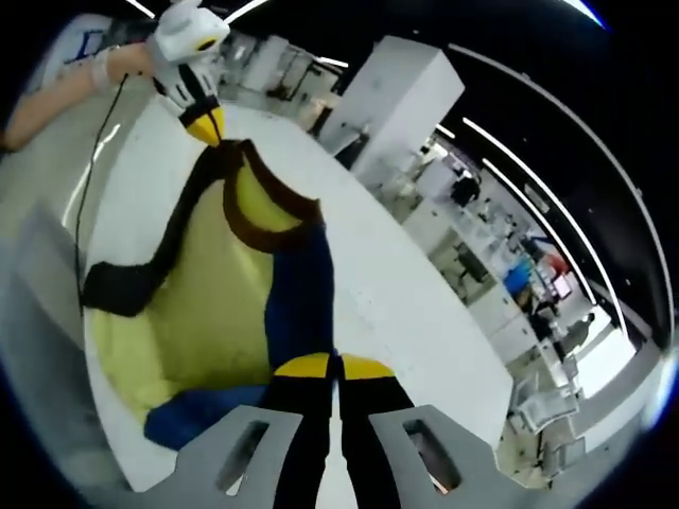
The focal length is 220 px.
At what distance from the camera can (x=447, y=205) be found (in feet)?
8.72

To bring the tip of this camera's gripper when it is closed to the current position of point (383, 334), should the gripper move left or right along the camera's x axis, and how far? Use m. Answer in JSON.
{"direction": "right", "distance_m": 0.107}

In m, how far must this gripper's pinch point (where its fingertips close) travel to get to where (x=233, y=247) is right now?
0.14

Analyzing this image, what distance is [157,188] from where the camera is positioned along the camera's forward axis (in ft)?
1.43

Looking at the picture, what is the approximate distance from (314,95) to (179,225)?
6874 millimetres

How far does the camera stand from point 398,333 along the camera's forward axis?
551 millimetres

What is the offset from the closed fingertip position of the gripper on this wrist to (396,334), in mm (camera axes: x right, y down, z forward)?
(147, 147, 417)

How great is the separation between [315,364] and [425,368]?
1.773 feet

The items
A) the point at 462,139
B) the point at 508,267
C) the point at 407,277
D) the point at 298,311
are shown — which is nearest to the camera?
the point at 298,311

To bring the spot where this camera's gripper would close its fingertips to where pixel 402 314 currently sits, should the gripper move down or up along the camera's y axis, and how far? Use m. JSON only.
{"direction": "down", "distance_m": 0.113}

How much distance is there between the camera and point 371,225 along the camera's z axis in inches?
36.33

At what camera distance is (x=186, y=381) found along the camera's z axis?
22.4 cm

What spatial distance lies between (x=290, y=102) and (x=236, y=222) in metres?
7.25

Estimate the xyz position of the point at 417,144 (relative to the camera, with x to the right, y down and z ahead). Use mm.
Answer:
(1218, -1651, 2897)

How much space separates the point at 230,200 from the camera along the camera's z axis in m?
0.20

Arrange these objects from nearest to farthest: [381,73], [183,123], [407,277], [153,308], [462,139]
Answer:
[183,123], [153,308], [407,277], [381,73], [462,139]

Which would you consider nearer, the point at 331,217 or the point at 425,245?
the point at 331,217

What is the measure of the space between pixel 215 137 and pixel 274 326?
23.1 centimetres

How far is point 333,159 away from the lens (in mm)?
1357

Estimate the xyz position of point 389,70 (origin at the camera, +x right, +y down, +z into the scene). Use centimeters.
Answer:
(71.5, -242.8, 214.4)

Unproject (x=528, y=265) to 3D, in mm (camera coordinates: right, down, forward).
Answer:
(4545, 222, 3850)

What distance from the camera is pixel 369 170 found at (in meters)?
2.85

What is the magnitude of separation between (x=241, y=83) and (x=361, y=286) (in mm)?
6599

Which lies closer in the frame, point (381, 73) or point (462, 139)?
point (381, 73)

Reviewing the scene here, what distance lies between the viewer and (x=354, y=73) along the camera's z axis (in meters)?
2.61

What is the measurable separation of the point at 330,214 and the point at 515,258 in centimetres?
201.8

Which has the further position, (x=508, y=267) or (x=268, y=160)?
(x=508, y=267)
